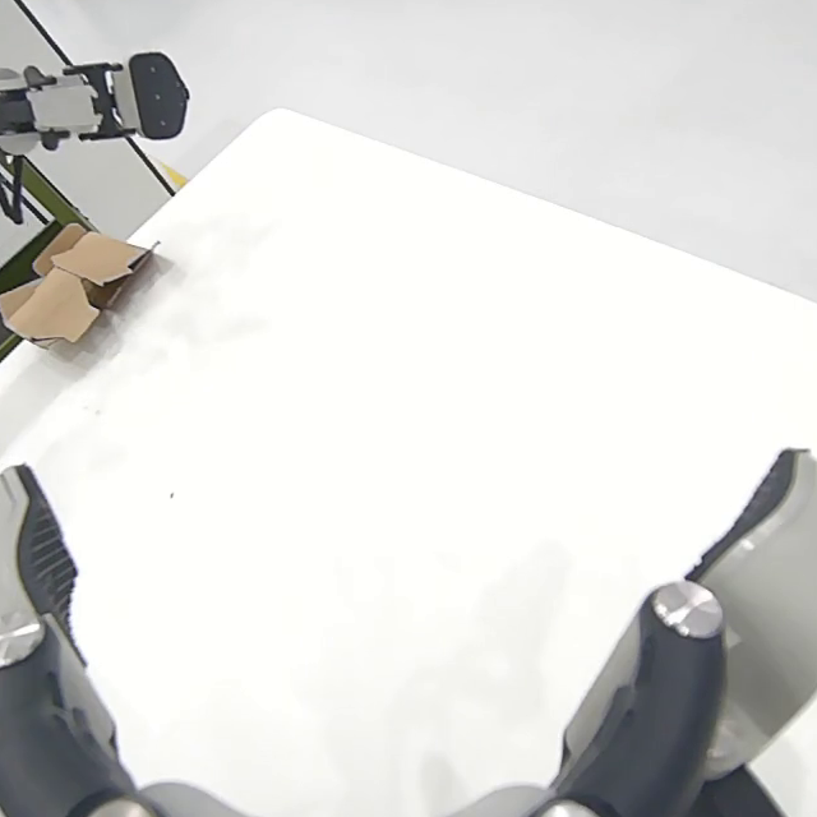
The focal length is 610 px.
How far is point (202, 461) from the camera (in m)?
0.430
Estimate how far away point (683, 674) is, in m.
0.070
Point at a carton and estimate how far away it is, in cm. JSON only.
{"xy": [84, 268], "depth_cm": 58.6}
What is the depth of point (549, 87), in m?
1.573
